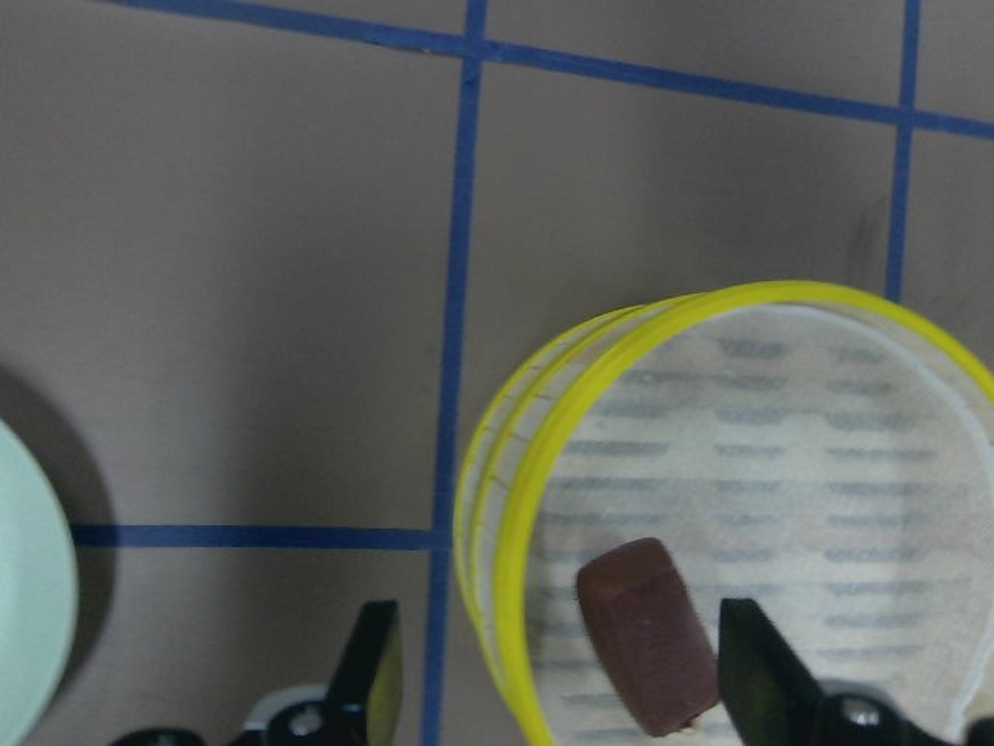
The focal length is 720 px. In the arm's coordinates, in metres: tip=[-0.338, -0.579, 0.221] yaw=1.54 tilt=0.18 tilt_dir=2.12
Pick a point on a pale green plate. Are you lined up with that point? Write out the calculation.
Pale green plate: pixel (39, 589)
Where the gripper would land: (478, 505)
Error right in the image ≈ -0.206 m
Error up in the image ≈ -0.045 m
Image right, in the arm's axes = (cos(yaw), sin(yaw)) = (cos(1.54), sin(1.54)) = (0.031, 1.000)
Image up, in the arm's axes = (-sin(yaw), cos(yaw)) = (-1.000, 0.031)
Move = error right × image right + error up × image up = -0.206 × (0.031, 1.000) + (-0.045) × (-1.000, 0.031) = (0.039, -0.207) m
Target = tip + move = (-0.338, -0.579) + (0.039, -0.207) = (-0.299, -0.786) m
Distance to move = √(0.039² + (-0.207)²) = 0.211 m
Lined up (within 0.02 m)? 0.211 ≥ 0.02, so no
